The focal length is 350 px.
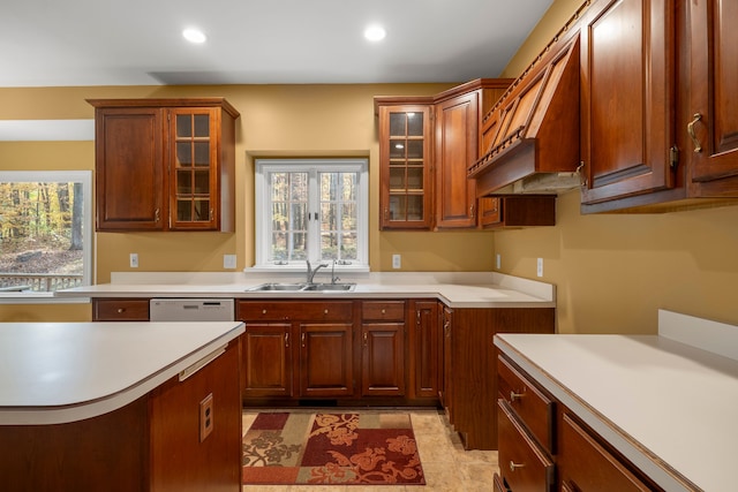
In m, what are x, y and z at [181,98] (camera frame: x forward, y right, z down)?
(2.81, -1.51, -1.19)

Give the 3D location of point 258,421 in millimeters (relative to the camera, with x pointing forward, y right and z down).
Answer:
(2504, -793, 1263)

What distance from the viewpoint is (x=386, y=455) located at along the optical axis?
81.7 inches

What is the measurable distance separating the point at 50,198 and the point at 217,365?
366cm

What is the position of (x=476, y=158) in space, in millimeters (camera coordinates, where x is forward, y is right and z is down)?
(2568, 797, -648)

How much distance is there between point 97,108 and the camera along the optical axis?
9.13 ft

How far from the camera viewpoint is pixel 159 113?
9.11 ft

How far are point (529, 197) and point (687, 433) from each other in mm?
1609

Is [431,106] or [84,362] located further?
[431,106]

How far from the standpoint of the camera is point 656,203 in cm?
96

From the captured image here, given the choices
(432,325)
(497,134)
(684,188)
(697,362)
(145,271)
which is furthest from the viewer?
(145,271)

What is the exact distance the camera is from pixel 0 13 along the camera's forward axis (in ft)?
7.22

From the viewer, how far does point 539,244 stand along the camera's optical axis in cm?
230

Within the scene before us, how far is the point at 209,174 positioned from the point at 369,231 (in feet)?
4.63

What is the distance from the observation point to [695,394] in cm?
83

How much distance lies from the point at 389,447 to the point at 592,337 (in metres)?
1.41

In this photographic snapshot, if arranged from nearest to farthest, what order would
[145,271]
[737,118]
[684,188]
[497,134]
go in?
[737,118], [684,188], [497,134], [145,271]

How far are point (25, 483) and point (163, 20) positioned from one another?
2538mm

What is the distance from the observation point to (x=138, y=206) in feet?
9.23

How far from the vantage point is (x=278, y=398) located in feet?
8.66

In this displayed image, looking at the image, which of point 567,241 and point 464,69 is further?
point 464,69

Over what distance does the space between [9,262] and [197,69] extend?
2.96 metres

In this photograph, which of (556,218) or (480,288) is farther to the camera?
(480,288)
